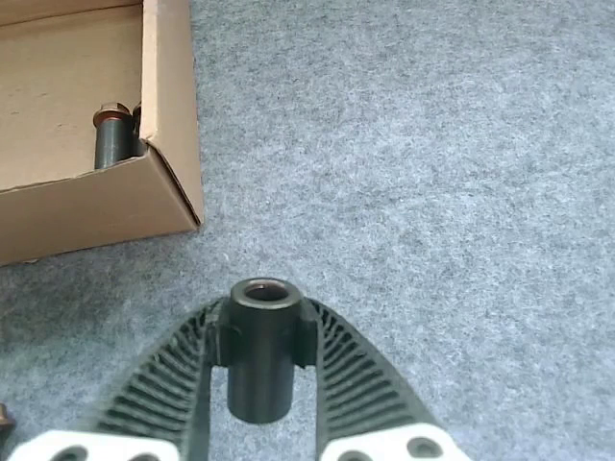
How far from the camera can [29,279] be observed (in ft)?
0.685

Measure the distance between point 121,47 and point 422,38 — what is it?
0.187 metres

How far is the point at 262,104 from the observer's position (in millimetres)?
247

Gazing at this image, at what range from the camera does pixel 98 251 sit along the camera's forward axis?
0.212 meters

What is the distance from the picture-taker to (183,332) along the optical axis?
4.29 inches

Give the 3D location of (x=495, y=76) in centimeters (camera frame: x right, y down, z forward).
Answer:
(10.4, -8.9, 25.0)

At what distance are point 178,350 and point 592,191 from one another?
202mm

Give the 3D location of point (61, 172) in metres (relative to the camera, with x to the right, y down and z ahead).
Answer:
(-0.134, -0.031, 0.232)

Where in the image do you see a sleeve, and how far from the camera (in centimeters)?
(260, 365), 11.4 centimeters

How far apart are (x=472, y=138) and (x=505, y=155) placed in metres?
0.019

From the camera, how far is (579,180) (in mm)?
212

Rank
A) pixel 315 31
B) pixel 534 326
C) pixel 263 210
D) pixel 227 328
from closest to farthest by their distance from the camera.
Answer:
1. pixel 227 328
2. pixel 534 326
3. pixel 263 210
4. pixel 315 31

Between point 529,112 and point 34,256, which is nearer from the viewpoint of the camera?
point 34,256

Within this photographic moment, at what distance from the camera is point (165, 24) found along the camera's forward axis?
0.664 ft

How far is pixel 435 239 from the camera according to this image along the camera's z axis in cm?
20.2

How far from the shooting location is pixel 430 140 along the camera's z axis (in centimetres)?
23.0

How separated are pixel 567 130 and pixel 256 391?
0.208 meters
